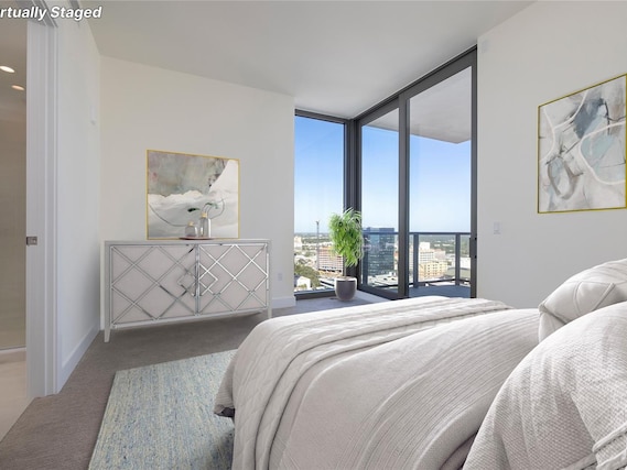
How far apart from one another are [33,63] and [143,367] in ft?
6.35

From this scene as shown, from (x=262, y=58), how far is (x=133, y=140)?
1.51 metres

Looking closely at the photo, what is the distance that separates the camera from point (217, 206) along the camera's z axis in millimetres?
3730

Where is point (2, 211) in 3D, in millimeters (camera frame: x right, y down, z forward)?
(-2525, -188, 2817)

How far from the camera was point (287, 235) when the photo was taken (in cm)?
417

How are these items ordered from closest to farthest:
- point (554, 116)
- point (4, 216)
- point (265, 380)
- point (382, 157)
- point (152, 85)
point (265, 380)
point (554, 116)
point (4, 216)
point (152, 85)
point (382, 157)

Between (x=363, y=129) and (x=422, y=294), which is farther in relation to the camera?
(x=363, y=129)

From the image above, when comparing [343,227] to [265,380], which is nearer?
[265,380]

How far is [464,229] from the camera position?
3225mm

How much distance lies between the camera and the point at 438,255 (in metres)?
3.66

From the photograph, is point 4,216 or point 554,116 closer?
point 554,116

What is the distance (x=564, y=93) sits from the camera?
223 centimetres

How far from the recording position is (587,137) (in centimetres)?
210

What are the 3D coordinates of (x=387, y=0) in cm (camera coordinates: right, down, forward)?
(54, -170, 240)

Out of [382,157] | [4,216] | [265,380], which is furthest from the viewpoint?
[382,157]

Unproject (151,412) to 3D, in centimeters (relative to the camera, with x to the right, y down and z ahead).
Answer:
(-81, 89, 171)

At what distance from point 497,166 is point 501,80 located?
69cm

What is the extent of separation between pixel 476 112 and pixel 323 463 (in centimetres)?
316

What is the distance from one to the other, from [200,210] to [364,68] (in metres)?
2.28

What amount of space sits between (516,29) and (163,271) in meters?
3.46

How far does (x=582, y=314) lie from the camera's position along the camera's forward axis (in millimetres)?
674

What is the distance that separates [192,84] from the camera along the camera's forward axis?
11.9 feet

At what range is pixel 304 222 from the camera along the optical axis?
464 centimetres
